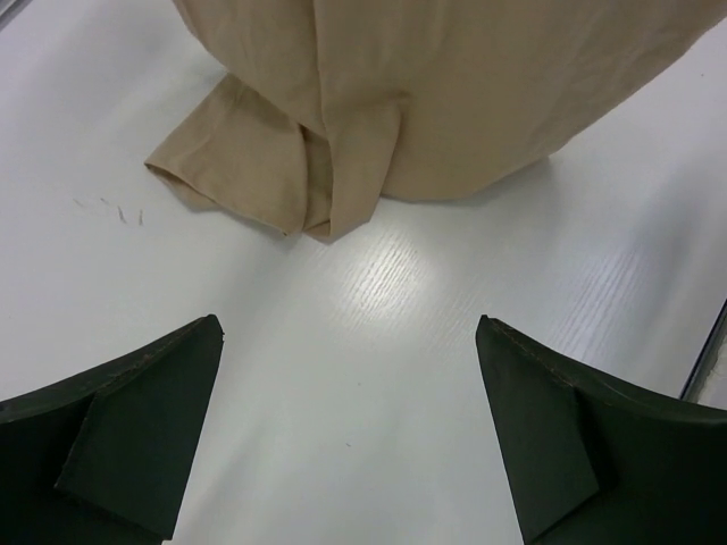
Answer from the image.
distance from camera to the spot at pixel (17,328) (inches)	14.3
the spot at pixel (610,106) z distance from camera (inches)	12.1
measured depth of the spot at pixel (367,166) (inches)	14.8
the spot at pixel (89,233) camera range (inches)	15.1
depth of the spot at pixel (206,304) (inches)	14.6
distance the spot at pixel (89,233) to the spot at pixel (206,304) (inches)	4.8
the spot at pixel (219,303) distance to camera (inches)	14.7
the spot at pixel (198,486) depth (from camera) (inches)	13.4
